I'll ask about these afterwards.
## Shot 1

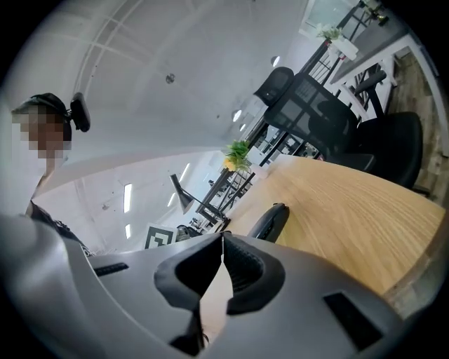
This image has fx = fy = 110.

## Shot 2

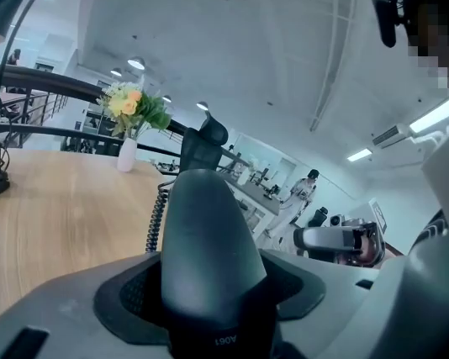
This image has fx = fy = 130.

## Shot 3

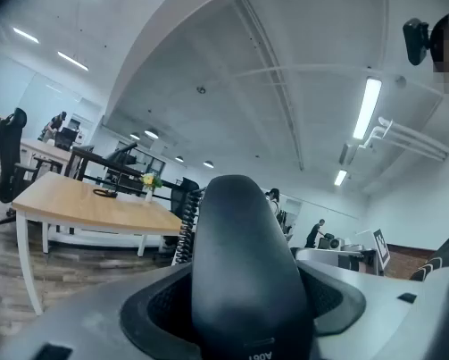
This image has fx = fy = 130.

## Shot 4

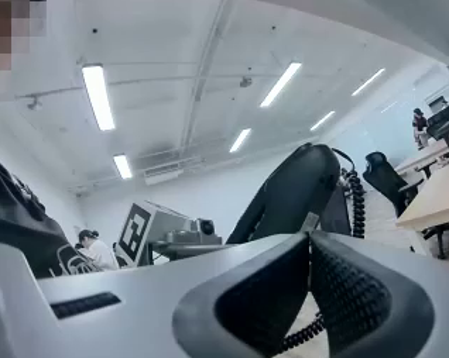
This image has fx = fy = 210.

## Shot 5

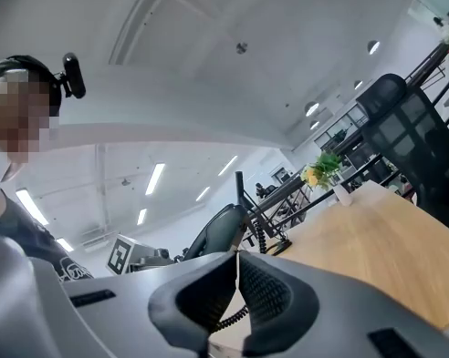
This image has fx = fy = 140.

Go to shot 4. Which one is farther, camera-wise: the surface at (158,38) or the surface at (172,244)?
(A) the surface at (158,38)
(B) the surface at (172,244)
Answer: (A) the surface at (158,38)
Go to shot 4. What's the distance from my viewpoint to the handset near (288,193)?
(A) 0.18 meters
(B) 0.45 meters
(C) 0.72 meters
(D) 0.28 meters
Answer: (A) 0.18 meters
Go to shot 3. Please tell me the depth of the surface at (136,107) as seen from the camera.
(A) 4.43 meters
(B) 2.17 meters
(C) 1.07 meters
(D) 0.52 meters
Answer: (A) 4.43 meters
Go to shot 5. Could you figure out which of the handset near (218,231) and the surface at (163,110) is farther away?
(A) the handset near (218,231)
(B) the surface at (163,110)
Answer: (B) the surface at (163,110)
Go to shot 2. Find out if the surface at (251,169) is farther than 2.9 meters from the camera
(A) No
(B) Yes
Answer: (A) No
